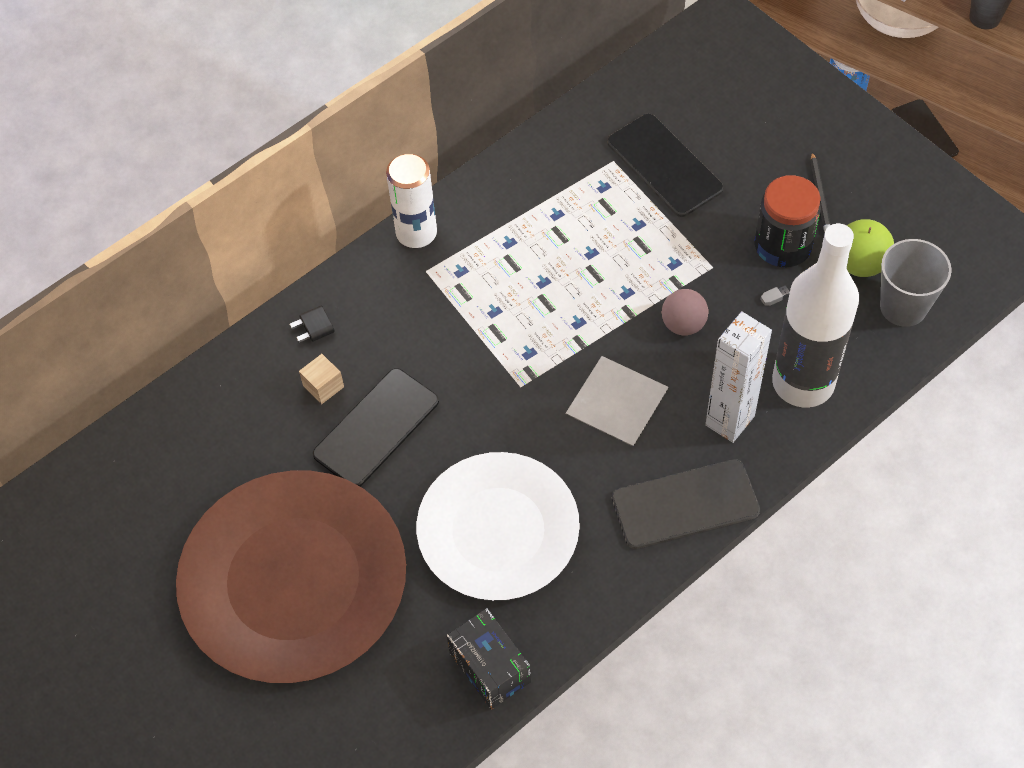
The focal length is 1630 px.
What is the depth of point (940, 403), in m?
2.899
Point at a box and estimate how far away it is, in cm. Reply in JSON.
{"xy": [737, 376], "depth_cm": 180.2}
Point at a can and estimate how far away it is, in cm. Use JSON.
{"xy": [412, 200], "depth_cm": 199.0}
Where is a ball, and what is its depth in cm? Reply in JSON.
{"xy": [685, 312], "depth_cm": 195.9}
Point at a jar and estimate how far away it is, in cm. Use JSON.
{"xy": [787, 221], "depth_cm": 196.5}
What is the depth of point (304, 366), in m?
1.998
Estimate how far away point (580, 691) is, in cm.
265.2
